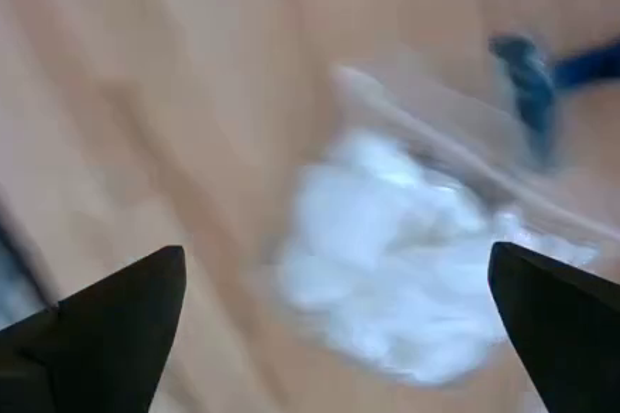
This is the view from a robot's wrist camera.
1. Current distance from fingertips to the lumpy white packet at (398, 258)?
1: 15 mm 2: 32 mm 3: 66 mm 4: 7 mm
2
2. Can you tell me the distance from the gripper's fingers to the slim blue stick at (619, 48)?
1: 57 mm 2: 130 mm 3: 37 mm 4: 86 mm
4
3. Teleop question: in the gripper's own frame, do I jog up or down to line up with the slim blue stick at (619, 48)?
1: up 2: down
1
